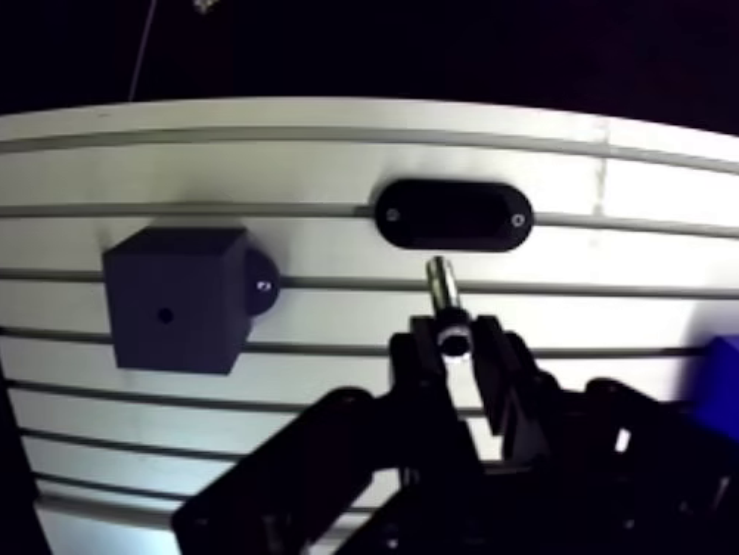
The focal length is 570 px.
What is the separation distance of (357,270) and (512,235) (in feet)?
0.35

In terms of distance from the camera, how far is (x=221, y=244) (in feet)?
1.08

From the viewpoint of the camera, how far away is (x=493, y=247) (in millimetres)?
361

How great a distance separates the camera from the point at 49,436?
0.43m

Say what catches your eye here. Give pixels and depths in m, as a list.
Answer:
- black oval holder (455, 216): 0.354 m
- dark block (174, 295): 0.311 m

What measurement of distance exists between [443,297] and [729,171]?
12.28 inches

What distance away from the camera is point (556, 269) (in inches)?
14.99

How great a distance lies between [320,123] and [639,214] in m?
0.23

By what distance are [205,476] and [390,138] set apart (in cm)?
30.4

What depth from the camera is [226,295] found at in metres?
0.31

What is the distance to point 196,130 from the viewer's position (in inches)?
14.02

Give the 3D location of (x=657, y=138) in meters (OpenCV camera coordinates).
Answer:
(0.202, -0.098, 0.352)

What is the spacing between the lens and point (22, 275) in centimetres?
38.5

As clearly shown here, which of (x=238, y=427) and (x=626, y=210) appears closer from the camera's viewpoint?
(x=626, y=210)

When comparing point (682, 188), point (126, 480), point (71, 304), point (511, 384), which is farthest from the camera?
point (126, 480)

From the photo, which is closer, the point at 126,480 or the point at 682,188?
the point at 682,188

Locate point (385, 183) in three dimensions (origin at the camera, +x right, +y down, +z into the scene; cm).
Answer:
(1.1, -6.0, 36.3)

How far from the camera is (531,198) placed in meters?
0.37
